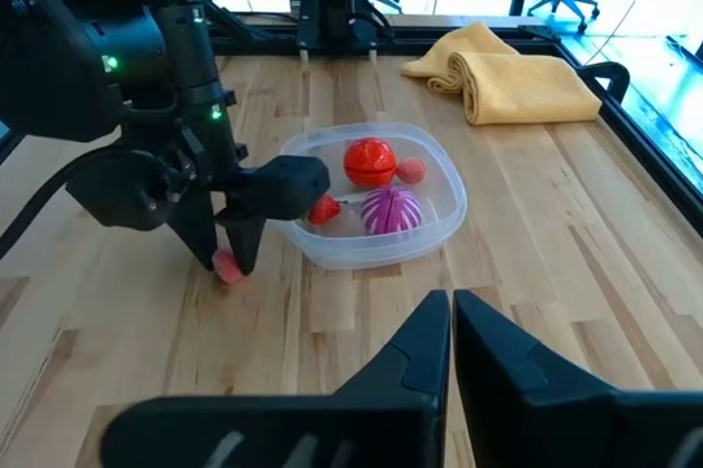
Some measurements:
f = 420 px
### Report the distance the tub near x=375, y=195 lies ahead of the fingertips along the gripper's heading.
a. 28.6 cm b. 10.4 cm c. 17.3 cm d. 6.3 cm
a

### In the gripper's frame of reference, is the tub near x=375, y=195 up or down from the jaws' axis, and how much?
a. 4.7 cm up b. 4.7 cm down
b

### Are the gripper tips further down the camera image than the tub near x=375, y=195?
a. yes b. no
a

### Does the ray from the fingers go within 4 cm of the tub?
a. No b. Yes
a

